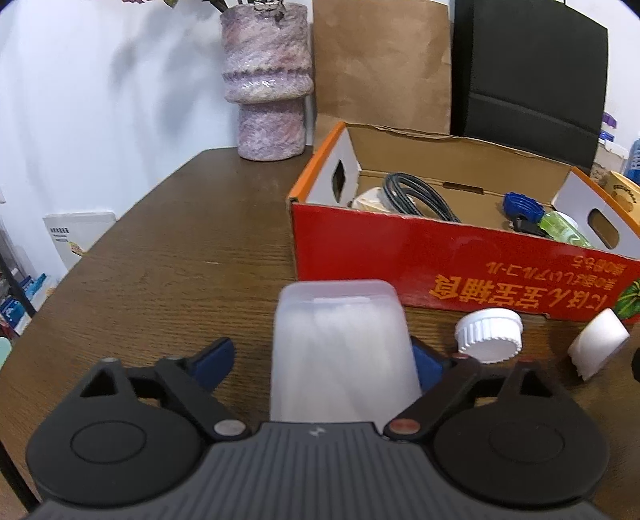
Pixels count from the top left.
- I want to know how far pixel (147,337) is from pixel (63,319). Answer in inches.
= 3.9
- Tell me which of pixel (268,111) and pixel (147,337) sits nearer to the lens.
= pixel (147,337)
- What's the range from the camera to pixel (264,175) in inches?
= 14.8
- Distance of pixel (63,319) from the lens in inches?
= 7.1
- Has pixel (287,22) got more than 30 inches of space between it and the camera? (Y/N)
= N
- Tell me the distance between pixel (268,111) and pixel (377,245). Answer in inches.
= 12.2
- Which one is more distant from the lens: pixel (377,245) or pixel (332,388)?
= pixel (377,245)
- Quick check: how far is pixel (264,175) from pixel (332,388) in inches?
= 12.9
